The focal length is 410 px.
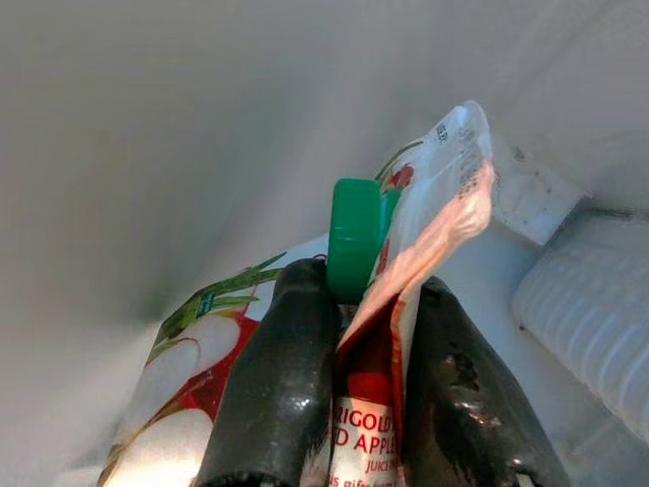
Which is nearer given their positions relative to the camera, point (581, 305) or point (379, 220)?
point (379, 220)

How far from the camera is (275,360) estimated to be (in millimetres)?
59

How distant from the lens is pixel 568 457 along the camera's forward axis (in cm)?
30.1

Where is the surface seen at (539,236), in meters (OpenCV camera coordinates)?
(0.148, -0.001, 0.283)

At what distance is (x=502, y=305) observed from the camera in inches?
11.89

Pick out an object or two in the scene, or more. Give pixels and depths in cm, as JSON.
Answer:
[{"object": "green cap", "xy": [354, 237], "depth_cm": 7.8}, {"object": "apple juice pouch", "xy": [407, 294], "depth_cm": 6.3}]

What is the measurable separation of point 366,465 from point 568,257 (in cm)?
24.8

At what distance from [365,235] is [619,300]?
0.185 meters

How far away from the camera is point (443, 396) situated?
57 millimetres

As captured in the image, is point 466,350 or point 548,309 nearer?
point 466,350

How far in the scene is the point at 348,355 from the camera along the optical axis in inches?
2.66

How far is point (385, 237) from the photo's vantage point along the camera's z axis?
7.7cm

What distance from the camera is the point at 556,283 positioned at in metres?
0.256

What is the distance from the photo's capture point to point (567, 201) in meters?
0.263

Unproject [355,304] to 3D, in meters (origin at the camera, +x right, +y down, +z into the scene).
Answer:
(0.006, 0.013, 0.078)

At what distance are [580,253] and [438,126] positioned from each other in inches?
8.26

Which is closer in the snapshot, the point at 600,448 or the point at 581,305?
the point at 581,305
